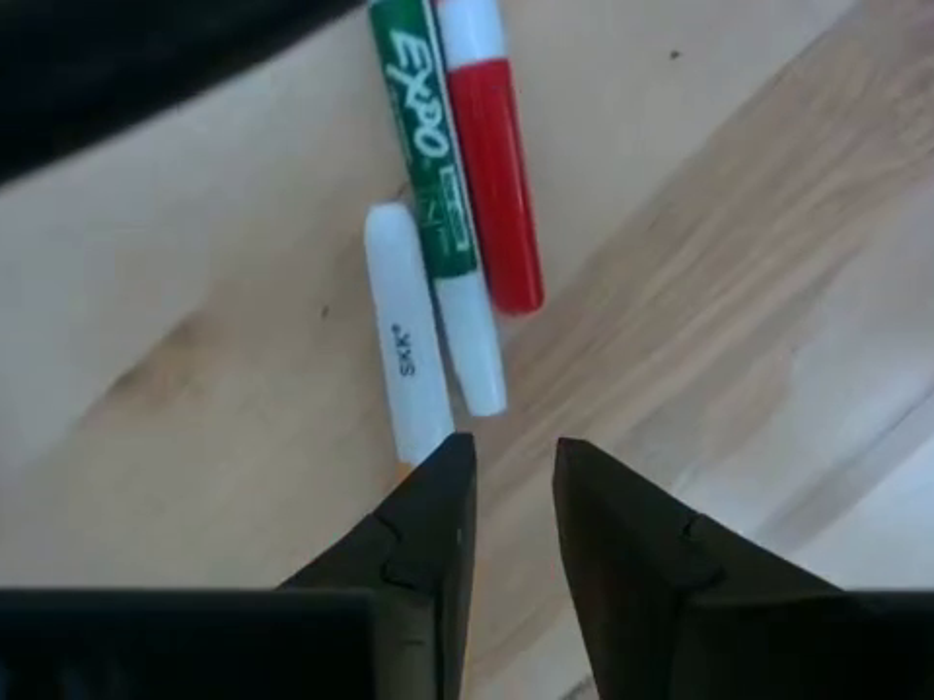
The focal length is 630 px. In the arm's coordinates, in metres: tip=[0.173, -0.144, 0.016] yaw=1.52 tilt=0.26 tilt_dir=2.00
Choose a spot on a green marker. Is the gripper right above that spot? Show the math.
Green marker: pixel (471, 327)
Spot straight below the gripper: (486, 424)
Offset right in the picture ≈ -0.004 m
Offset up in the picture ≈ 0.021 m
Picture right, in the arm's axes = (cos(yaw), sin(yaw)) = (cos(1.52), sin(1.52)) = (0.051, 0.999)
Picture up, in the arm's axes = (-sin(yaw), cos(yaw)) = (-0.999, 0.051)
Move = offset right · picture right + offset up · picture up = -0.004 · (0.051, 0.999) + 0.021 · (-0.999, 0.051) = (-0.021, -0.003) m
Target = tip + move = (0.173, -0.144) + (-0.021, -0.003) = (0.152, -0.147) m
Length of the move = √((-0.021)² + (-0.003)²) = 0.021 m
Lined up (within 0.02 m)? 0.021 ≥ 0.02, so no
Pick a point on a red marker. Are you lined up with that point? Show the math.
Red marker: pixel (471, 32)
Spot straight below the gripper: (486, 424)
Offset right in the picture ≈ -0.005 m
Offset up in the picture ≈ 0.074 m
Picture right, in the arm's axes = (cos(yaw), sin(yaw)) = (cos(1.52), sin(1.52)) = (0.051, 0.999)
Picture up, in the arm's axes = (-sin(yaw), cos(yaw)) = (-0.999, 0.051)
Move = offset right · picture right + offset up · picture up = -0.005 · (0.051, 0.999) + 0.074 · (-0.999, 0.051) = (-0.074, -0.001) m
Target = tip + move = (0.173, -0.144) + (-0.074, -0.001) = (0.099, -0.145) m
Length of the move = √((-0.074)² + (-0.001)²) = 0.074 m
Lined up (within 0.02 m)? 0.074 ≥ 0.02, so no
